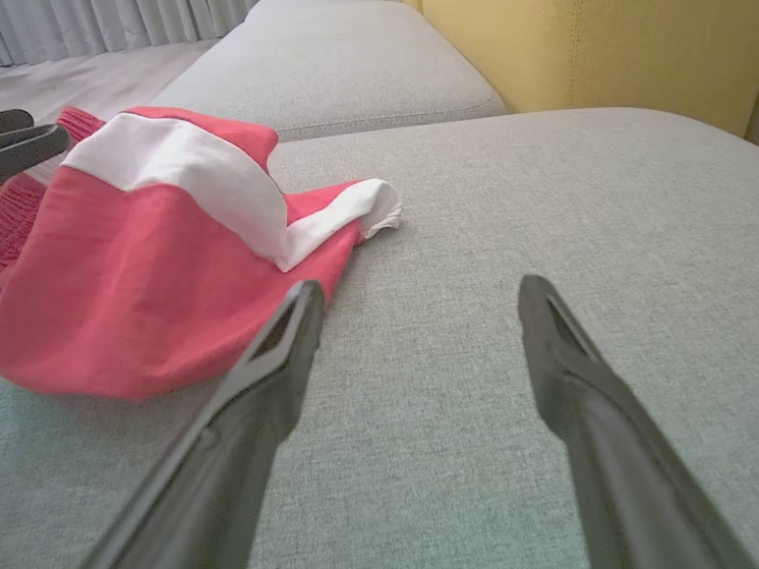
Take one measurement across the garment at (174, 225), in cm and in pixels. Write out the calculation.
Actual size ~ 15.4 cm
Opposite edges: (19, 384), (270, 129)
Size in pixels = sqrt((270 - 19)**2 + (384 - 129)**2) = 358 px
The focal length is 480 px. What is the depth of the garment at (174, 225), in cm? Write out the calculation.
Depth = focal length * actual size / size in pixels = 480 * 15.4 / 358 = 20.6 cm
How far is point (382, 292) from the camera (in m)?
0.252
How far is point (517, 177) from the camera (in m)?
0.352
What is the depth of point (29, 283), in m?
0.183
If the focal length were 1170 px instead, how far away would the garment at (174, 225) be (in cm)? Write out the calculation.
Depth = focal length * actual size / size in pixels = 1170 * 15.4 / 358 = 50.3 cm
